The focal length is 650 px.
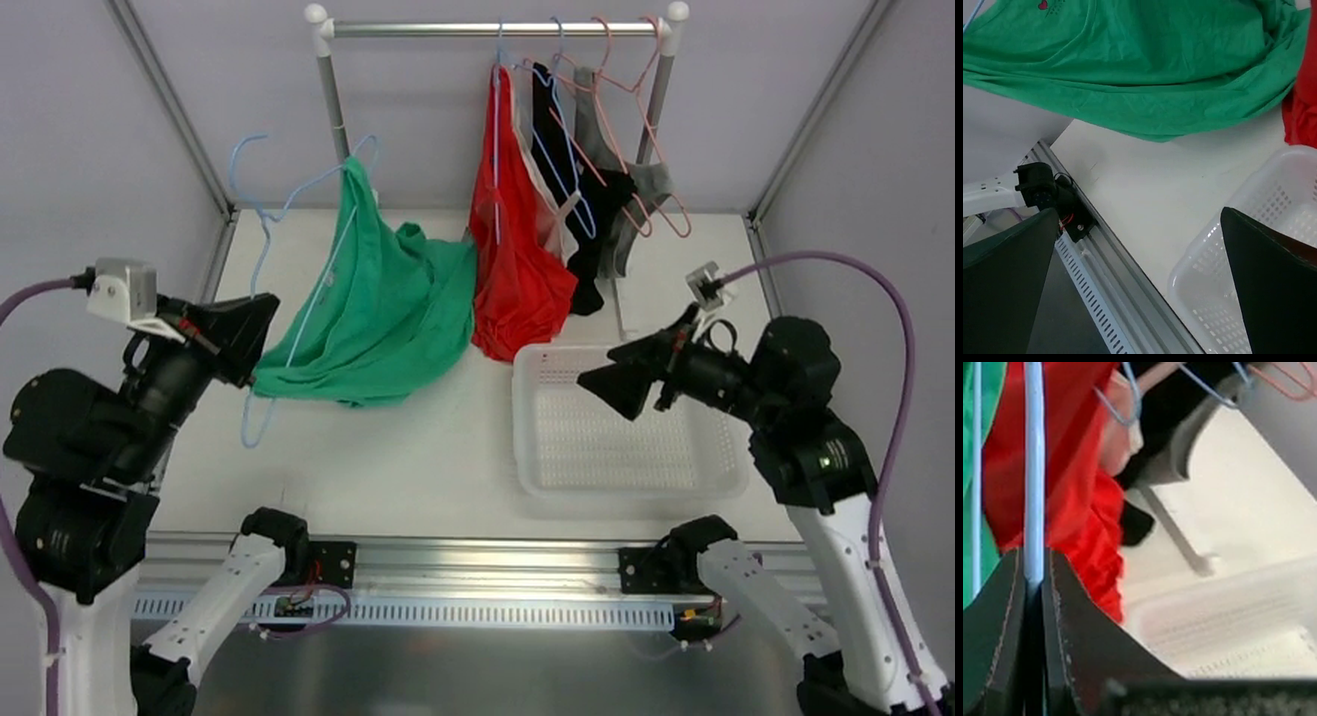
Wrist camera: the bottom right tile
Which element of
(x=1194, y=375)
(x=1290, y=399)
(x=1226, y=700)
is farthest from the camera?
(x=1290, y=399)

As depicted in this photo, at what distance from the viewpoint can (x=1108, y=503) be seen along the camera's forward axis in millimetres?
780

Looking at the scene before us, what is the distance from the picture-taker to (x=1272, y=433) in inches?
46.88

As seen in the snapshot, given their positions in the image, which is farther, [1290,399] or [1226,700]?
[1290,399]

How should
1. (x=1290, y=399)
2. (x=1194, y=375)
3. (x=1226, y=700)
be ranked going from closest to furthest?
(x=1226, y=700) < (x=1194, y=375) < (x=1290, y=399)

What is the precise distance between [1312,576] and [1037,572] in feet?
2.305

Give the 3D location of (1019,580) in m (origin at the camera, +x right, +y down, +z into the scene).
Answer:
(-0.023, 0.008, 0.119)

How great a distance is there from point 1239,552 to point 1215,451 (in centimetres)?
21.2

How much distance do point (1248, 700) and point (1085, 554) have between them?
692 mm

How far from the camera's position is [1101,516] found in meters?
0.774

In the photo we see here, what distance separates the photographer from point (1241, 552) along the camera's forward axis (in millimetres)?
911

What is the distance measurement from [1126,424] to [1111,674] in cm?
62.9

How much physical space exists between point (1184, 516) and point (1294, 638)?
20.4 centimetres

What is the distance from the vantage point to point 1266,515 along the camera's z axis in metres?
0.991

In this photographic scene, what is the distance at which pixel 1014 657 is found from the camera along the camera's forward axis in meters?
0.088

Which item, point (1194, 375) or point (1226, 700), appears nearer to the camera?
point (1226, 700)

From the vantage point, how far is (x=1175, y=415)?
2.387 ft

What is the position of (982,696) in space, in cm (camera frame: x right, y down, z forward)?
(-1.6, 1.6, 6.5)

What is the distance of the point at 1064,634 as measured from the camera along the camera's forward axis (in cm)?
9.3

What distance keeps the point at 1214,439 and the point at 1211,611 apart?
0.435 meters

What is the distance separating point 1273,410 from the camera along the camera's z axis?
1.180 metres

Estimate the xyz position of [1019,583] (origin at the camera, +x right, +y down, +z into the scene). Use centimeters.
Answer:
(-2.2, 0.8, 11.7)
